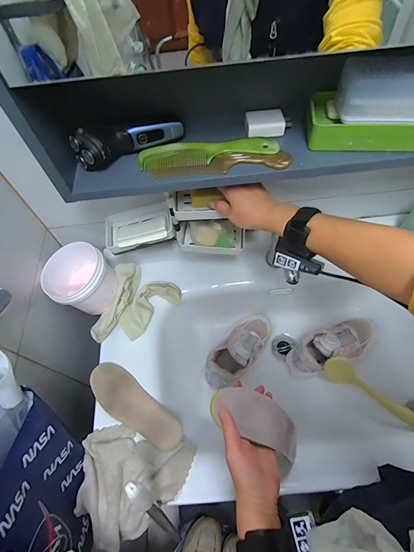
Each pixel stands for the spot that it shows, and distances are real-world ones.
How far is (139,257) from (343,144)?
45.5 centimetres

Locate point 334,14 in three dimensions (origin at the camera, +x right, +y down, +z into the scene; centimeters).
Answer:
(19.8, -40.5, 46.9)

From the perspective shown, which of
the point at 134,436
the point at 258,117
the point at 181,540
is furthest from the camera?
the point at 181,540

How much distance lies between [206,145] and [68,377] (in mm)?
548

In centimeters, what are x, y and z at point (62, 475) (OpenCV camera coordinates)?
(-22.0, 30.3, 47.1)

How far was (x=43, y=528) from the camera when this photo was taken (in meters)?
0.405

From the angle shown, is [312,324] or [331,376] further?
[312,324]

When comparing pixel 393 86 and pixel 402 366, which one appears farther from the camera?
pixel 402 366

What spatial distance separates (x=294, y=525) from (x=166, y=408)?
0.282 metres

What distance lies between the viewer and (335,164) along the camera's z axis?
421 millimetres

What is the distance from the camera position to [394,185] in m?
0.632

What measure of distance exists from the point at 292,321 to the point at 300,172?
442 millimetres

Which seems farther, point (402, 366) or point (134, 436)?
point (402, 366)

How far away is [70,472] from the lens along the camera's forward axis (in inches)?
19.28

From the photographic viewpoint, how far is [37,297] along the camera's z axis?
1.915ft

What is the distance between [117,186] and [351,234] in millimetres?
309

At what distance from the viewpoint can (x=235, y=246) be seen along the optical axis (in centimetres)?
60.9

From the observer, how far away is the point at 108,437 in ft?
1.761

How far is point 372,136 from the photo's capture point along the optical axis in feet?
1.312

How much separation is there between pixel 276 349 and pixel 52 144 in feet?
1.995

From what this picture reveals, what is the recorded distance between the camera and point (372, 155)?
1.365ft

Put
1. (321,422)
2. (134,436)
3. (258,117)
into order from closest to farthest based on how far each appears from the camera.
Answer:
(258,117), (134,436), (321,422)

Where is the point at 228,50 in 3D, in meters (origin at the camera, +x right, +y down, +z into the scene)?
(0.044, -0.467, 0.628)
